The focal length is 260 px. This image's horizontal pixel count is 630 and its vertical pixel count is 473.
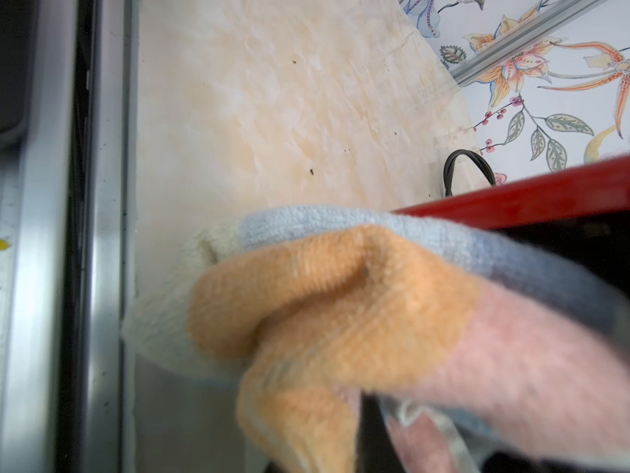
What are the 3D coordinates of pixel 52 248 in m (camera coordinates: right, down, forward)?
(-0.083, 0.003, 0.089)

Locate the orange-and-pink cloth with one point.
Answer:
(369,327)

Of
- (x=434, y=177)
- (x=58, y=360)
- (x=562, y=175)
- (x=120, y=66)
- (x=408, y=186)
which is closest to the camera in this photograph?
(x=562, y=175)

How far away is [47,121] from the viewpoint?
3.75 inches

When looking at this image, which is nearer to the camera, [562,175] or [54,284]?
[562,175]

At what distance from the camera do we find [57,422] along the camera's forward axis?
0.08 m

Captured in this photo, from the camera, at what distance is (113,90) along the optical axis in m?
0.11

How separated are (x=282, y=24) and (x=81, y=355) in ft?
0.73

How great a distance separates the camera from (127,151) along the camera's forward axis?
110 millimetres

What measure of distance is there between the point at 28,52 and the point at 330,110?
0.561ft

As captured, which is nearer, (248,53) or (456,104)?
(248,53)

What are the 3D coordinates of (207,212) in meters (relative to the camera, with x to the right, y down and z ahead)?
(-0.049, -0.011, 0.126)

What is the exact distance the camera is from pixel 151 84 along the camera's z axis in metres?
0.12

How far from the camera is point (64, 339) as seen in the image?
89mm

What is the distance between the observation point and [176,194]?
0.12 m

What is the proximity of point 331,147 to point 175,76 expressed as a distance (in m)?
0.11

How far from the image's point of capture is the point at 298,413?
0.05 meters

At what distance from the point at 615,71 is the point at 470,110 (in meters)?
0.27
